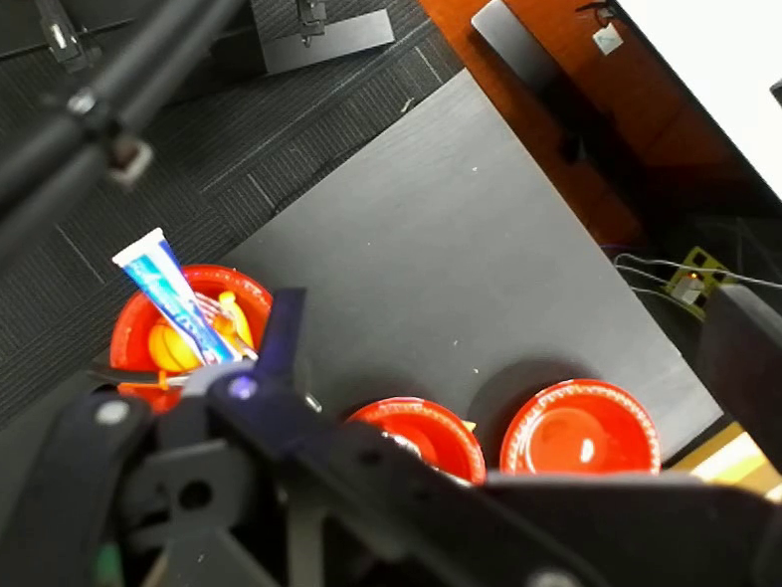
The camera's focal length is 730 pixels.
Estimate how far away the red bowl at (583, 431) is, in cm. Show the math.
True size ≈ 16.0 cm
Edges: (509, 426), (654, 426)
Size in the image = 654 − 509 = 145 px
Distance from the camera = focal length × true size / size in the image = 730 × 16.0 / 145 = 80.6 cm
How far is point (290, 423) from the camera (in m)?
0.105
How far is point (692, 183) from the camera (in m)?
1.224
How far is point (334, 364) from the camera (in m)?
0.797
